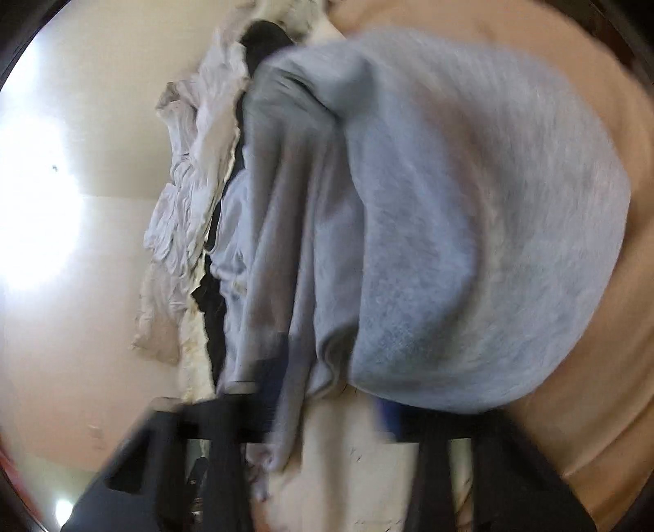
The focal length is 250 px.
Operator: The surface at x=129, y=311 is how far from the camera?
Robot: Around 1.253 m
Operator: Distance of the surface at x=200, y=164 from the lens?
Robot: Around 0.553 m
Operator: Let me check the distance from the surface at x=133, y=413 to the surface at x=200, y=164.
Robot: Around 1.546 m
Operator: How far off is the surface at x=213, y=181 from whoever took this picture?
Robot: Around 0.592 m
Operator: Report the point-to-point distance between the surface at x=174, y=201 and the surface at x=213, y=181.
Robot: Around 0.492 m
